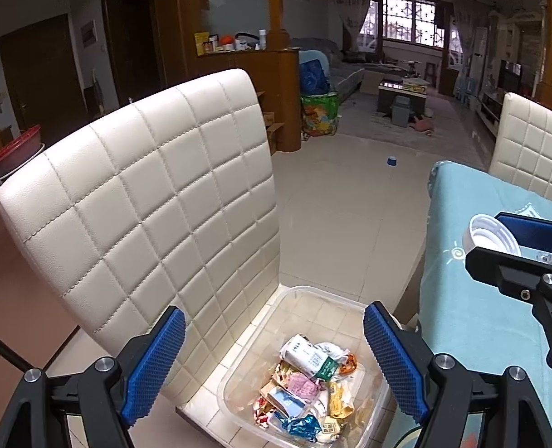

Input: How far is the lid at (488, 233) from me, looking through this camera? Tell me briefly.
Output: Somewhere near 13 centimetres.
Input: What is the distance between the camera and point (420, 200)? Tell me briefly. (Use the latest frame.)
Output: About 171 centimetres from the camera.
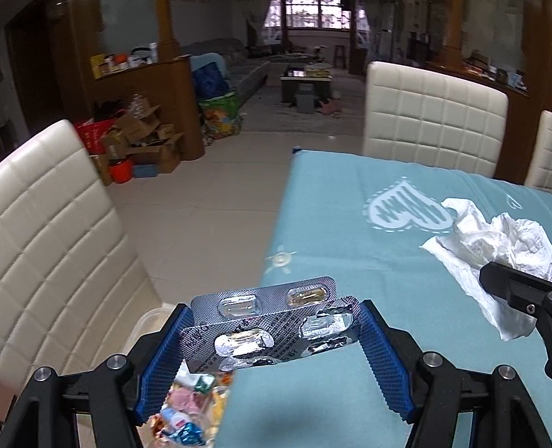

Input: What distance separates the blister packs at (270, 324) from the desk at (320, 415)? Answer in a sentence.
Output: My estimate is 18 centimetres.
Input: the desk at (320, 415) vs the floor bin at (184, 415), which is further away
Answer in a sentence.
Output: I think the floor bin.
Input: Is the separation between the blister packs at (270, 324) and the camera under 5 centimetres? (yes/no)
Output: no
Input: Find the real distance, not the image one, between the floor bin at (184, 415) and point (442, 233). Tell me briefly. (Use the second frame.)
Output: 55 centimetres
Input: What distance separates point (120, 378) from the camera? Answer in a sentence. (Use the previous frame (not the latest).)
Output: I'd estimate 7 centimetres.
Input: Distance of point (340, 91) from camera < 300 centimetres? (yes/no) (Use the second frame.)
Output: no
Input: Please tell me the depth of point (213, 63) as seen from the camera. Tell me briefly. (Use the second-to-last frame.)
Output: Roughly 203 centimetres.
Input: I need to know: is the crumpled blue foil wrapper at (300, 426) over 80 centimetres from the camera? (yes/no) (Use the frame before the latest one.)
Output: no
